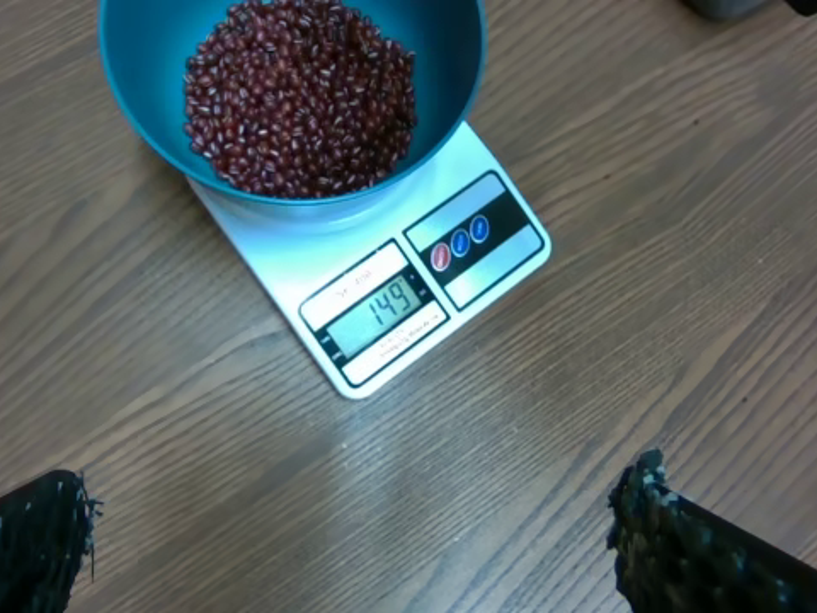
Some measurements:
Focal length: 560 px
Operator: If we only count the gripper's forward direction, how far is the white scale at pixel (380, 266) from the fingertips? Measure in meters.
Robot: Looks like 0.214 m.
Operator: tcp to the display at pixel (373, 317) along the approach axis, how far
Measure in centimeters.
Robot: Close to 19.9 cm.
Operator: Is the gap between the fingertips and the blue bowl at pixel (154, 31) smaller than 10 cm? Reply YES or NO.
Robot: NO
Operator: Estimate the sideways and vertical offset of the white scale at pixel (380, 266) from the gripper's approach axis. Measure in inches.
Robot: Shift 0.5 in right and 1.6 in down.
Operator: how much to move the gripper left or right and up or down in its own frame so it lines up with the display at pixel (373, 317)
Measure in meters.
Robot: Go 0.009 m right and 0.065 m down.
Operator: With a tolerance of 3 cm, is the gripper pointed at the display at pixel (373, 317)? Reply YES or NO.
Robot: NO
